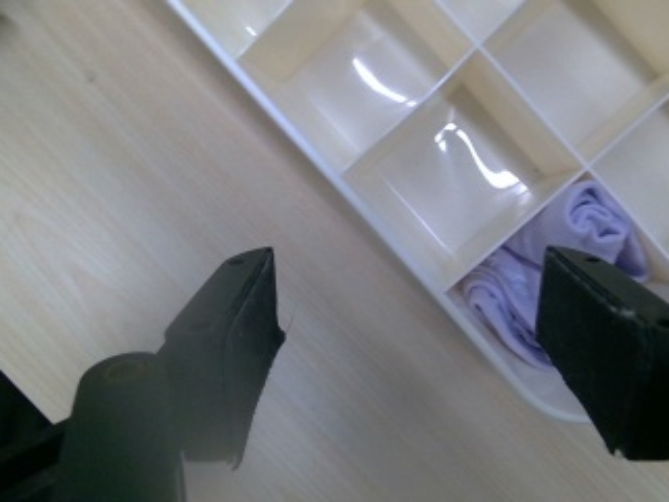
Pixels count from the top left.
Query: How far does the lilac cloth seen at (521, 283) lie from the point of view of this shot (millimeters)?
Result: 167 millimetres.
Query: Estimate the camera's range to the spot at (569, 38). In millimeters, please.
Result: 190 millimetres.
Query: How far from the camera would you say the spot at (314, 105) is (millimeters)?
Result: 213 millimetres.
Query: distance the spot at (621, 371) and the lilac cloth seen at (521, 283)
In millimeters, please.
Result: 101 millimetres.
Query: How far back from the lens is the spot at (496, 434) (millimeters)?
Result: 215 millimetres.
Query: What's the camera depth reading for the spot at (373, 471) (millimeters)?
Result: 228 millimetres.
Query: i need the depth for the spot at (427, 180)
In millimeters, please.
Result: 207 millimetres.
